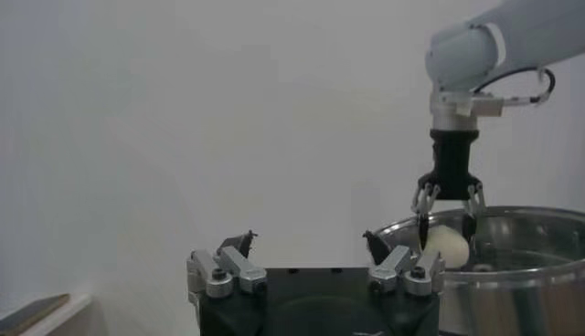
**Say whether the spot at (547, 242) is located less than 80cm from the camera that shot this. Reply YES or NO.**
YES.

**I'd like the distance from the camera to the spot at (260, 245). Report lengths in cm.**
69.9cm.

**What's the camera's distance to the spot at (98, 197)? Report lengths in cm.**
66.2cm.

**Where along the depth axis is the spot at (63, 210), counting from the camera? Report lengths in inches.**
26.0in.

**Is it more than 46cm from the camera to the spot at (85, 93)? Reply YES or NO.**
YES.

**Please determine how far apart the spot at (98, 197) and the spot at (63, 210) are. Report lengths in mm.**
81mm.

